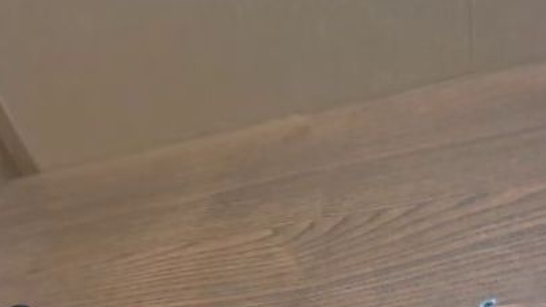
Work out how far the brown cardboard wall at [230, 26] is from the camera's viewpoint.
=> Around 0.573 meters.
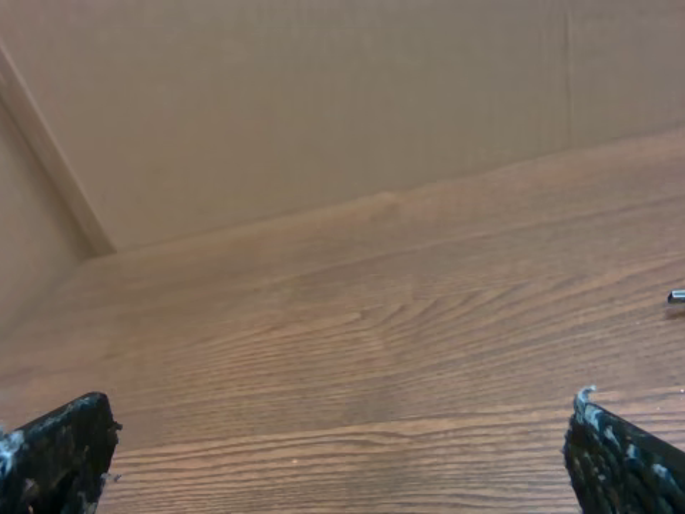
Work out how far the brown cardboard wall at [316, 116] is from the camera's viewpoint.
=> Around 0.575 meters.
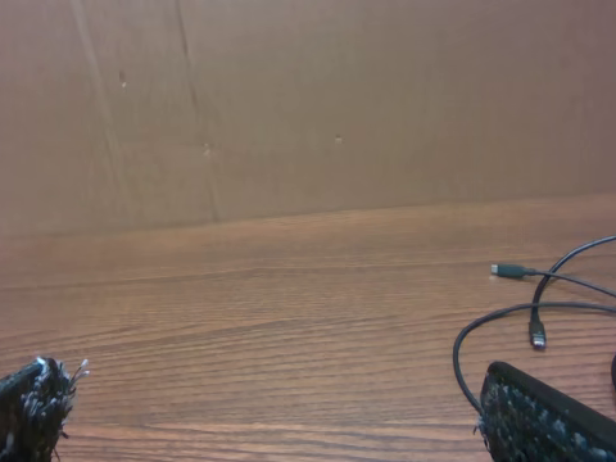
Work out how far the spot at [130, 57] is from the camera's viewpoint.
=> Around 0.550 meters.
